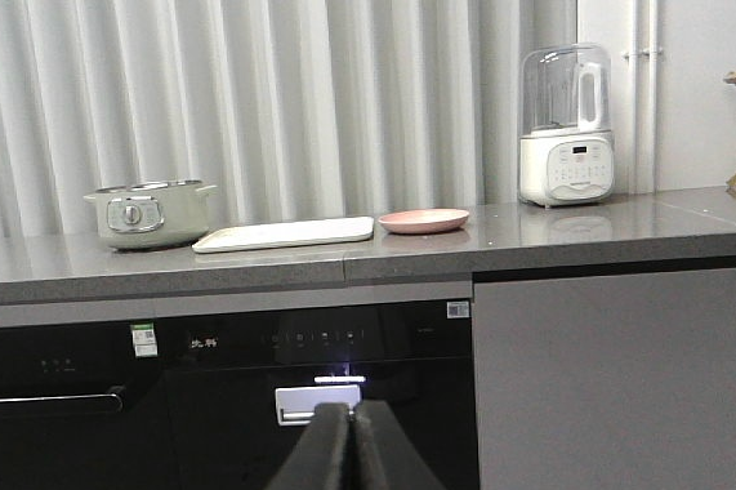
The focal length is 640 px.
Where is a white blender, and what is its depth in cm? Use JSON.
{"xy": [566, 141], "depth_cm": 146.2}
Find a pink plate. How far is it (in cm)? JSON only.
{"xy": [437, 225], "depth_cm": 128.5}
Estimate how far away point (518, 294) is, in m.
1.128
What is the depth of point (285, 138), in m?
1.723
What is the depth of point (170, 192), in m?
1.383
